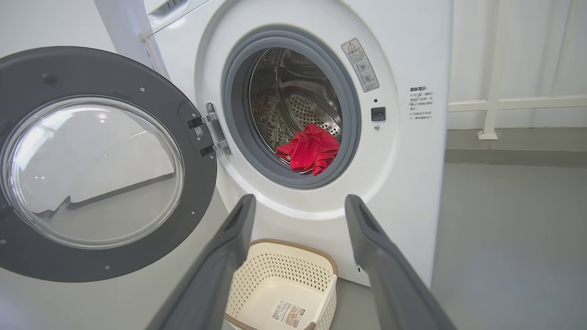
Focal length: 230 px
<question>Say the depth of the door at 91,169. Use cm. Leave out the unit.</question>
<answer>35.7</answer>
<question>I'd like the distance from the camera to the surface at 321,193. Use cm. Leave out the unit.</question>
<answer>48.2</answer>
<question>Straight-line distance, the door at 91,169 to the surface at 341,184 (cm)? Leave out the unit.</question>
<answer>44.4</answer>
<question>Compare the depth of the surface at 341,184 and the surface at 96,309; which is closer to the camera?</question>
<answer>surface at 341,184</answer>
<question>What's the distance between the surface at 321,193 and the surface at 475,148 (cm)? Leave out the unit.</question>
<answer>70.5</answer>
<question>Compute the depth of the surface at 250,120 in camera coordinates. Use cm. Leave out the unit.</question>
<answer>54.8</answer>
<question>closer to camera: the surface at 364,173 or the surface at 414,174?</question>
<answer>surface at 414,174</answer>
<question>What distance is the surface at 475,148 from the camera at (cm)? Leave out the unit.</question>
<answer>80.9</answer>
